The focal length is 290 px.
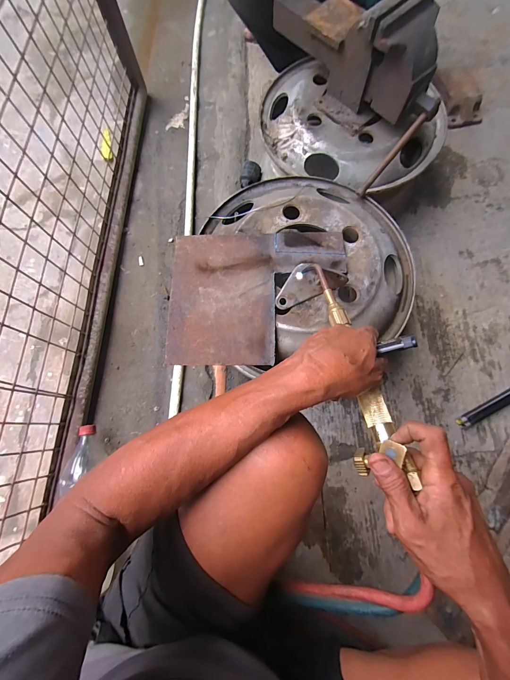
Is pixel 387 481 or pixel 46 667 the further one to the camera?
pixel 387 481

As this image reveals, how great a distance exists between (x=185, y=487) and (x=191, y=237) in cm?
44.6

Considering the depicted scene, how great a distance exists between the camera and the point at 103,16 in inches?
29.68

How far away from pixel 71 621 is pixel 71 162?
2.557ft

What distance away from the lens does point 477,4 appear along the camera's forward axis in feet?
3.629

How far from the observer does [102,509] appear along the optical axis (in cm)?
23.3

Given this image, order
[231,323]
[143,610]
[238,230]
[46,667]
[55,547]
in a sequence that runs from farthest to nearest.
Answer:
[238,230] → [231,323] → [143,610] → [55,547] → [46,667]

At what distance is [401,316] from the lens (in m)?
0.539

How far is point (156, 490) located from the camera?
9.49 inches

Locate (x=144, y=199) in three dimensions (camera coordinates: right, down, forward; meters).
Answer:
(-0.331, -0.418, 0.853)

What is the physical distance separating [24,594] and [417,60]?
83.3 centimetres

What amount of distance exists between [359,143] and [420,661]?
0.860 metres

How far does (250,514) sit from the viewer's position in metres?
0.259

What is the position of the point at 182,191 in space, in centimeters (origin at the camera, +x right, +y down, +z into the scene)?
(-21.9, -44.7, 86.2)

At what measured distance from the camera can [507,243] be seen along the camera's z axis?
2.549 feet

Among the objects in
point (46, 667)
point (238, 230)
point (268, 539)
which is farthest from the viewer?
point (238, 230)

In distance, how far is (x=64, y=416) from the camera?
61.1cm

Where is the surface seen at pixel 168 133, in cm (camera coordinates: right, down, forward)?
(-28.5, -68.0, 94.0)

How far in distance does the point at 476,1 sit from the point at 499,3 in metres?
0.085

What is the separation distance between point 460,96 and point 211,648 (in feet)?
4.530

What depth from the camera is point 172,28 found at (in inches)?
43.15

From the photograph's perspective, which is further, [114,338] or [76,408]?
[114,338]

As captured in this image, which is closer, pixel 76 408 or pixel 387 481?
pixel 387 481
